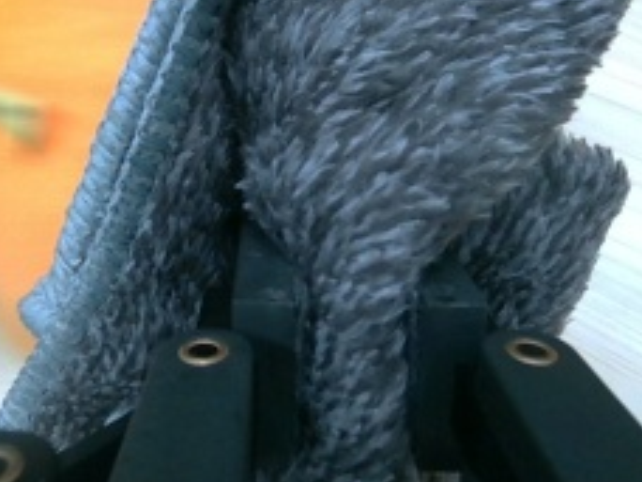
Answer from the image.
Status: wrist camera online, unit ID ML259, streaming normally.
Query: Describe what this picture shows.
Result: A close-up view shows a plush grey cloth with a stitched edge bunched between dark gripper fingers, with a blurry orange area on the left and a whitish surface on the right.
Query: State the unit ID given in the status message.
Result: The unit ID is ML259.
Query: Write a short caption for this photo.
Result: A fluffy grey cloth is pinched between the black fingers of a gripper.
Query: Using depth, how far is the grey cloth at pixel column 404, row 116 from the spot at column 511, row 263 (millimeters)?
Result: 30
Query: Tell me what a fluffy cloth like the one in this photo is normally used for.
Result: It is normally used for wiping, drying or dusting surfaces.
Query: Is the spot at column 342, row 88 nearer the camera than the spot at column 632, row 128 is?
Result: Yes
